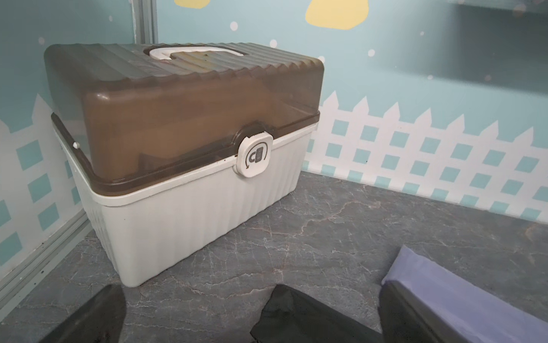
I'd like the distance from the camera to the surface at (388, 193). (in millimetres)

Looks like 537 millimetres.

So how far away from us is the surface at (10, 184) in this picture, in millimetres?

Around 291 millimetres.

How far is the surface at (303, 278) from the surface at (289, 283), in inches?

Roughly 0.9 inches.

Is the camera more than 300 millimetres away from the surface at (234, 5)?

Yes.

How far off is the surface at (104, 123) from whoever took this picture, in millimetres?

Depth: 179 millimetres.

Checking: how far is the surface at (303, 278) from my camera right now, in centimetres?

Looks like 34.0 centimetres.

